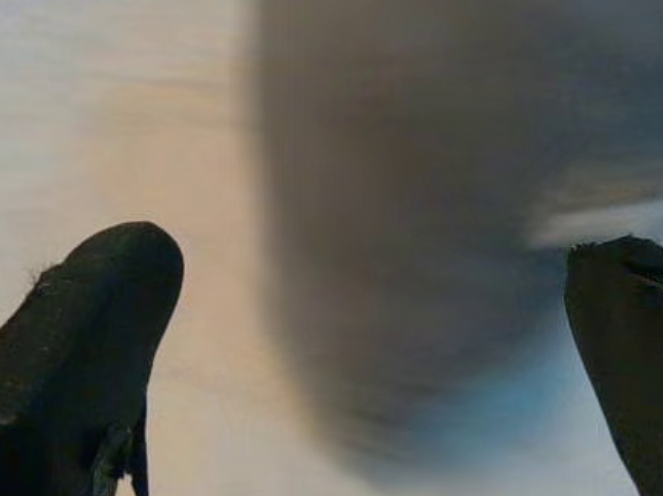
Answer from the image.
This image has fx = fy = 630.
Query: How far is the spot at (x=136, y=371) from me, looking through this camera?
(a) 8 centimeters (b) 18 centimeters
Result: a
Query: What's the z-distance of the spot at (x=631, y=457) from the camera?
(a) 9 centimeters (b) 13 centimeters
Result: a
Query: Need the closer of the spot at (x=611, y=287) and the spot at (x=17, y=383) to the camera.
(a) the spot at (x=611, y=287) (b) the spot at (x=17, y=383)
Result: b
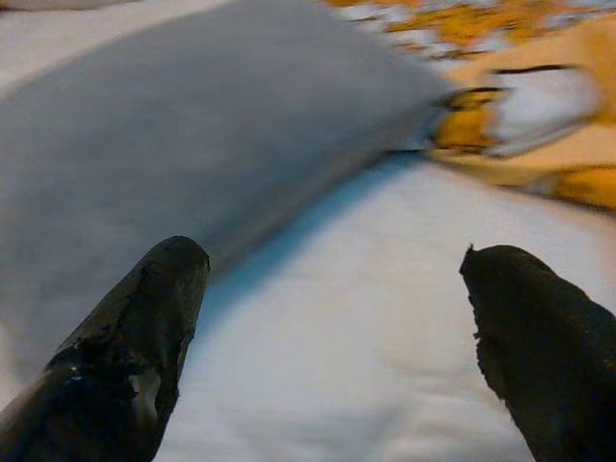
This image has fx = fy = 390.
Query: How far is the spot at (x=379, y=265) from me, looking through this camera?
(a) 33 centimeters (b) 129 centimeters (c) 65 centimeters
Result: a
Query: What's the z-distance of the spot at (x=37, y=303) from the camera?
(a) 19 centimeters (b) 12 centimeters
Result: a
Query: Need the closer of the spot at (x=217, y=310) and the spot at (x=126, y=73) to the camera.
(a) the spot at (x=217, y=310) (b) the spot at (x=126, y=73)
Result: b
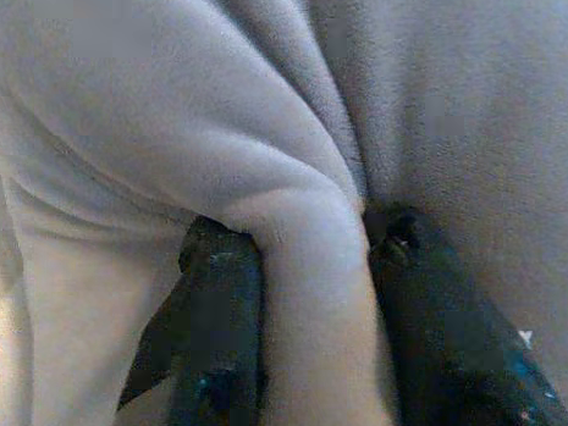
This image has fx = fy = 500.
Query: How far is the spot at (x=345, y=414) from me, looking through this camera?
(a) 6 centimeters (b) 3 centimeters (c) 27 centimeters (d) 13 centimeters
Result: a
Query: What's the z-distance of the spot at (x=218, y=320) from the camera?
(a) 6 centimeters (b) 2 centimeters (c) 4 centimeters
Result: a
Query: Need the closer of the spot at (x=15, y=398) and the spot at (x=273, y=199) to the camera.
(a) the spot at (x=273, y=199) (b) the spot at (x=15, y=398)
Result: a
